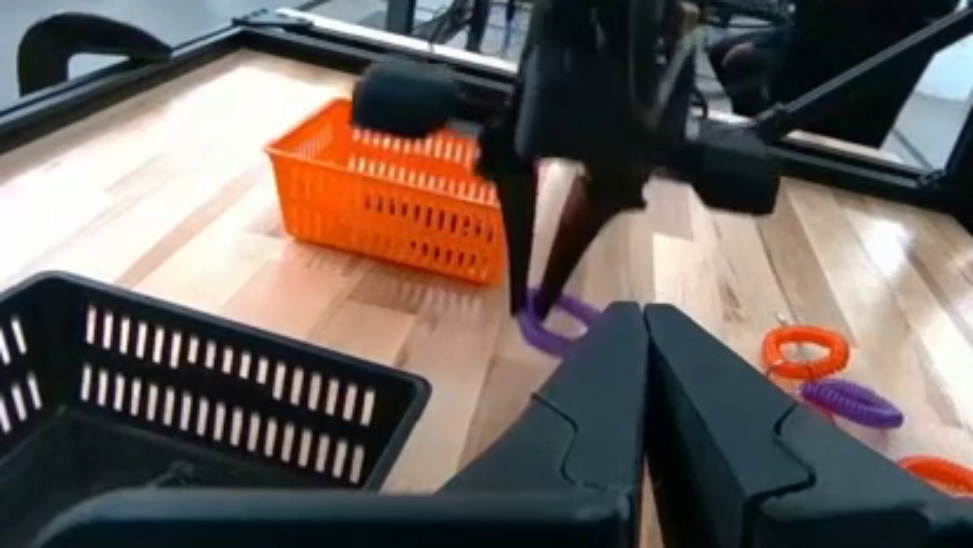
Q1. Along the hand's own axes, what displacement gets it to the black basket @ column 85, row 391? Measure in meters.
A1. left by 0.20, down by 0.11, forward by 0.15

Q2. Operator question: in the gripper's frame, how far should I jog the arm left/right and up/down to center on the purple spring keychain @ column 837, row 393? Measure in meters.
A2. right by 0.12, down by 0.17

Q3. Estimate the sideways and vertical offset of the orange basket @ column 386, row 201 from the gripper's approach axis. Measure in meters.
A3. left by 0.12, down by 0.08

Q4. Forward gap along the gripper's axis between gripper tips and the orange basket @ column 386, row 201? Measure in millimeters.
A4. 304

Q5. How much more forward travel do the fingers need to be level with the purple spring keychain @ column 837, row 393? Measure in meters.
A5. 0.25

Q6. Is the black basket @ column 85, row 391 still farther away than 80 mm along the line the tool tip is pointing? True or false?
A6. True.

